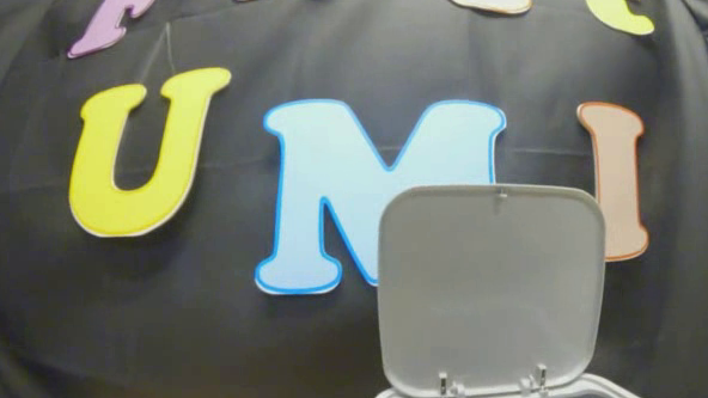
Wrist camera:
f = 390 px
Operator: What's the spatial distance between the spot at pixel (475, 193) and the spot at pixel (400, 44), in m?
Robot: About 0.516 metres.
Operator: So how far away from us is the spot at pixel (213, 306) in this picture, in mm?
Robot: About 603 millimetres.
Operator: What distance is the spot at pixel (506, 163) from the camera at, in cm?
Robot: About 64.6 centimetres.
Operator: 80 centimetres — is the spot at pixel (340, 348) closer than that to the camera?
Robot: Yes.
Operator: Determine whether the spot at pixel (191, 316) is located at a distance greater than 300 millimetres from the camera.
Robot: Yes.
